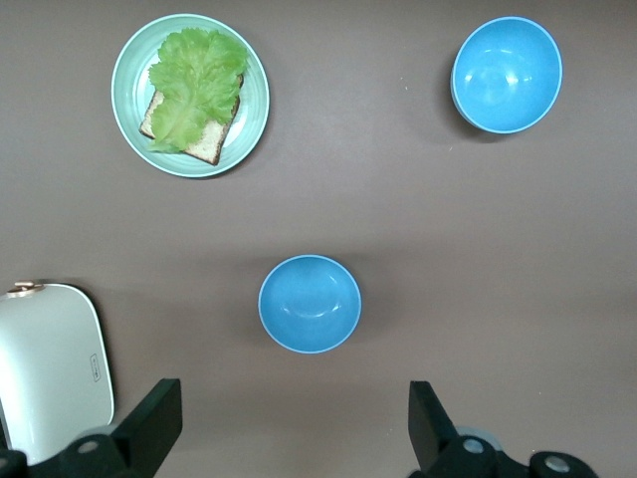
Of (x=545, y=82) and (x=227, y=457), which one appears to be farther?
(x=227, y=457)

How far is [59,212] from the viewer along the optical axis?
1.749 ft

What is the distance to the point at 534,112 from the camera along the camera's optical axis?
0.48 metres

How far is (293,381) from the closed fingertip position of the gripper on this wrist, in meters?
0.44

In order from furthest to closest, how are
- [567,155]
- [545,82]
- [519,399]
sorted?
[519,399]
[567,155]
[545,82]

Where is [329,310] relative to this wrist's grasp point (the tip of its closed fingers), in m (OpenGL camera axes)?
(0.022, -0.032, -0.381)

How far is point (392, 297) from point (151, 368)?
373 millimetres

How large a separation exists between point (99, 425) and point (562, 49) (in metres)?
0.81

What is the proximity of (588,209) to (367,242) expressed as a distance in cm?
31.6

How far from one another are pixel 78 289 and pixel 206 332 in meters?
0.19

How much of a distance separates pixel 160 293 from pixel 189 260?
66mm

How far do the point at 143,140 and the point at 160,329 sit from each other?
0.875 feet

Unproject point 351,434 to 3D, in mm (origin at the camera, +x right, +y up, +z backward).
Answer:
(47, -296, -594)

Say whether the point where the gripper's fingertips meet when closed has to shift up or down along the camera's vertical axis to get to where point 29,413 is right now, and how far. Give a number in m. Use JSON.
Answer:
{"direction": "down", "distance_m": 0.120}

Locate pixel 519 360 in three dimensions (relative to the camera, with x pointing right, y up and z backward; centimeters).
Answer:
(29.7, -17.7, -57.7)

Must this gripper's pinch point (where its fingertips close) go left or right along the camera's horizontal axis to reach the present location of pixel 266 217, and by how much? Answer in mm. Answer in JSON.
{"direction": "left", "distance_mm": 67}

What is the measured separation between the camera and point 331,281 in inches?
21.28

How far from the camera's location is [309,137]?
0.52 m

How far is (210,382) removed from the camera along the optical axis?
22.73 inches

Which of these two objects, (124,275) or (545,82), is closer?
(545,82)

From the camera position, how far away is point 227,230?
54.0 cm

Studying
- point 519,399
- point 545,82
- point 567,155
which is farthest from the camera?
point 519,399

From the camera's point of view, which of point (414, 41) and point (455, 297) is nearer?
point (414, 41)

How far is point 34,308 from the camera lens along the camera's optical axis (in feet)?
1.50

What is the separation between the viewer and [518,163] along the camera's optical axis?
20.84 inches

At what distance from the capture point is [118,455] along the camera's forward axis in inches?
3.96

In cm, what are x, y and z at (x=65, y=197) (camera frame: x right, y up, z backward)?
(-35.5, 6.3, -53.0)
